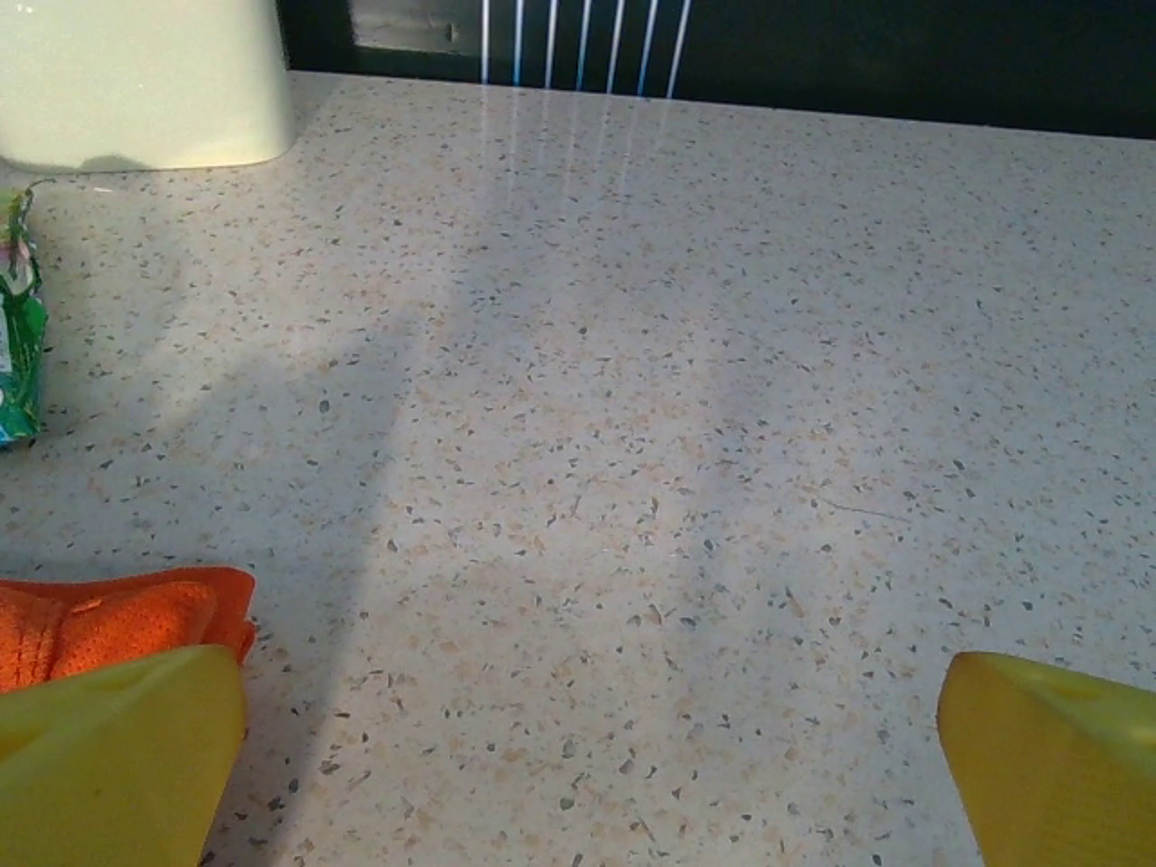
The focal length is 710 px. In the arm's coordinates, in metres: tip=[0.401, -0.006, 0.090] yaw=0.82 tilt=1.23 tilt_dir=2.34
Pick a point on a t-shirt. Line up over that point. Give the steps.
T-shirt: pixel (112, 624)
Going straight down, the gripper lands at: (540, 840)
Error right in the picture ≈ -0.085 m
Error up in the picture ≈ 0.023 m
Picture right, in the arm's axes = (cos(yaw), sin(yaw)) = (cos(0.82), sin(0.82)) = (0.682, 0.731)
Picture up, in the arm's axes = (-sin(yaw), cos(yaw)) = (-0.731, 0.682)
Move = error right · picture right + error up · picture up = -0.085 · (0.682, 0.731) + 0.023 · (-0.731, 0.682) = (-0.075, -0.046) m
New position = tip + move = (0.401, -0.006) + (-0.075, -0.046) = (0.326, -0.052) m
Distance to move = √((-0.075)² + (-0.046)²) = 0.088 m
Lined up already (within 0.02 m)? 0.088 ≥ 0.02, so no
